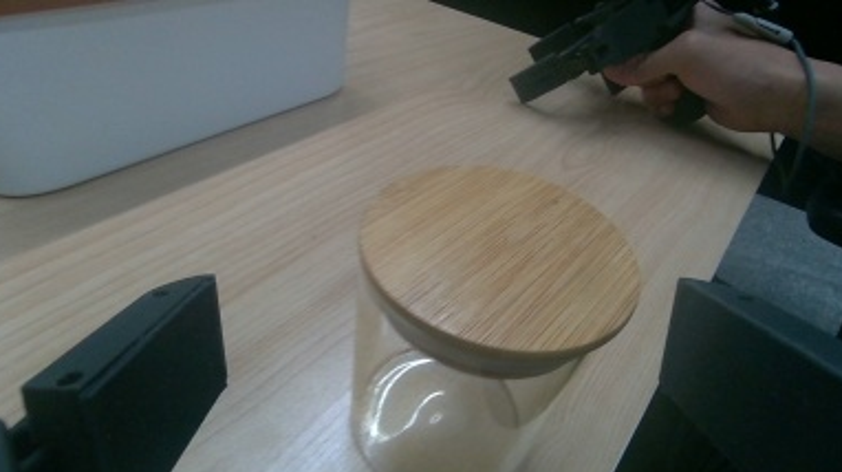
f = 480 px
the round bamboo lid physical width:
6.4 cm
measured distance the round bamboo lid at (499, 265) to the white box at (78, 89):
22.4 cm
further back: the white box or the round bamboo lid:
The white box
